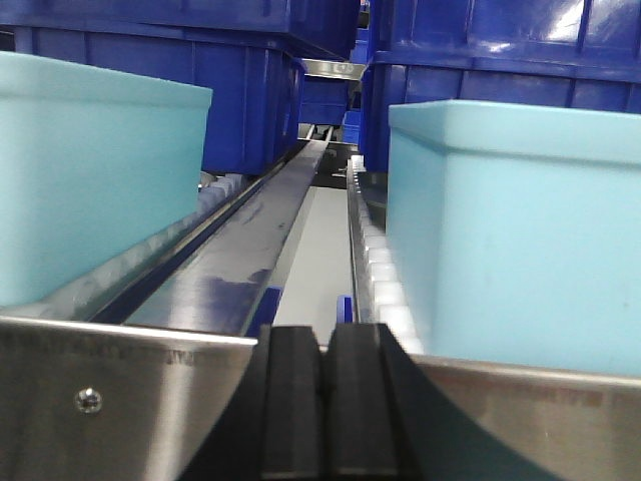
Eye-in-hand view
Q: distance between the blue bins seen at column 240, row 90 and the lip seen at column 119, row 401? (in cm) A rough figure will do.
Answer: 48cm
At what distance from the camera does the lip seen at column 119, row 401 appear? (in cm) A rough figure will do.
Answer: 19cm
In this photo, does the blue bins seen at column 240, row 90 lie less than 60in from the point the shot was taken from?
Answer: Yes
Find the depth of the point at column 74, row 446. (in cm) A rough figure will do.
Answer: 19cm
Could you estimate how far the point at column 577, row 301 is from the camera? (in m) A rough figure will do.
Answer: 0.20m
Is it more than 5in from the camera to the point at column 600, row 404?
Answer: Yes
